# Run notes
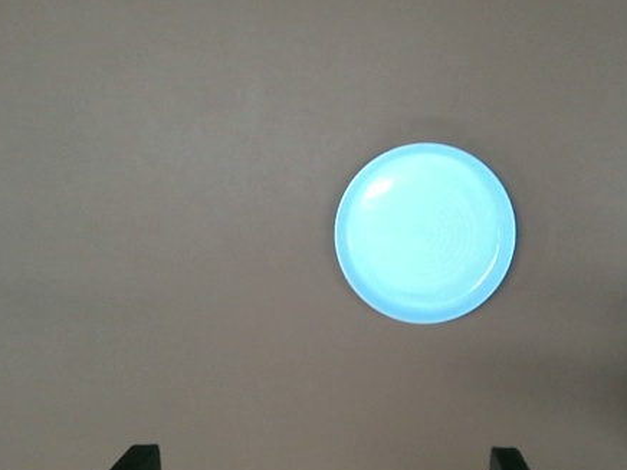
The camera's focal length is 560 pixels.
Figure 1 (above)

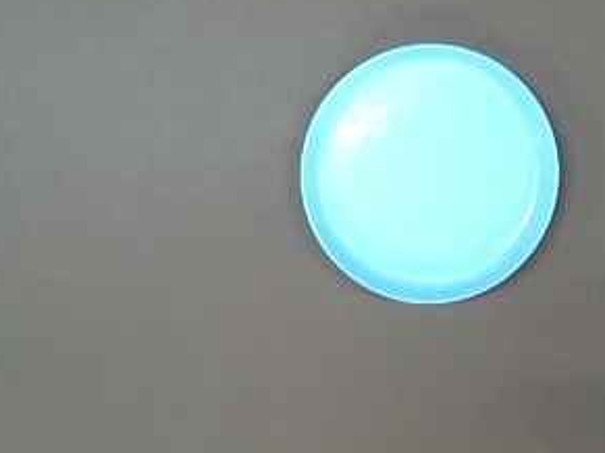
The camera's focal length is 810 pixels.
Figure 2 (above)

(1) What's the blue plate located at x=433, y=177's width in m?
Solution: About 0.187 m
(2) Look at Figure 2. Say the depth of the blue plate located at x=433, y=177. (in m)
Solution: About 0.591 m
